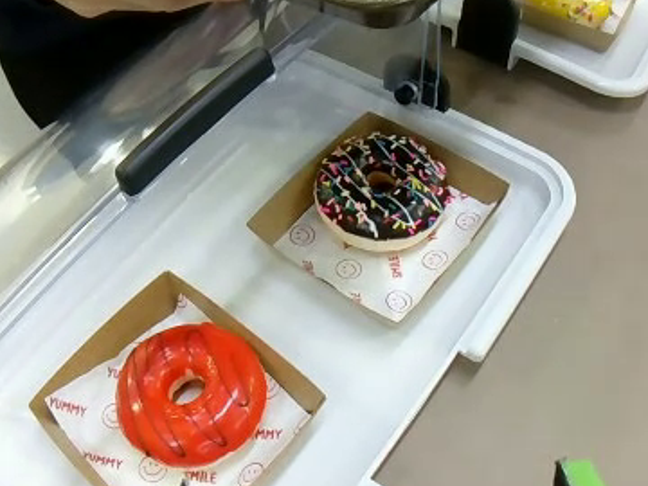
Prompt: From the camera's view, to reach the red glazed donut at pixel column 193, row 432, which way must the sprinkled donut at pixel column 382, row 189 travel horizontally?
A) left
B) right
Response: A

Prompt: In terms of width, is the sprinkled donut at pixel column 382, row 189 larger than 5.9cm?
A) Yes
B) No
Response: A

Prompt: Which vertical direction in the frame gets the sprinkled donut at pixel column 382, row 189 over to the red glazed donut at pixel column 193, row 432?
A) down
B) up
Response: A

